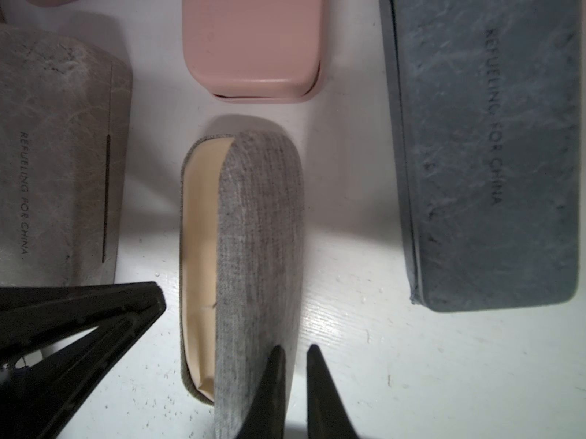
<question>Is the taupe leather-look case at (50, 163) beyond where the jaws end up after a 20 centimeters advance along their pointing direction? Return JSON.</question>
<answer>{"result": false}</answer>
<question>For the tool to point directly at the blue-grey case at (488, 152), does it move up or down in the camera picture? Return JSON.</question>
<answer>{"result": "up"}</answer>
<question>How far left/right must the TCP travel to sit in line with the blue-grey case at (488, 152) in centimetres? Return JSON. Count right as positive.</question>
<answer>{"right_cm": 8.4}</answer>
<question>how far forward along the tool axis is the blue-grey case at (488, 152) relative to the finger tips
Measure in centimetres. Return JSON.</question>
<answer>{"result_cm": 4.5}</answer>
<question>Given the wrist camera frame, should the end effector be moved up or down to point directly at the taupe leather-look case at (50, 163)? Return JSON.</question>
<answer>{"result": "up"}</answer>
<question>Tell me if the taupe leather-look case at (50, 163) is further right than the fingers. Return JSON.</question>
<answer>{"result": false}</answer>
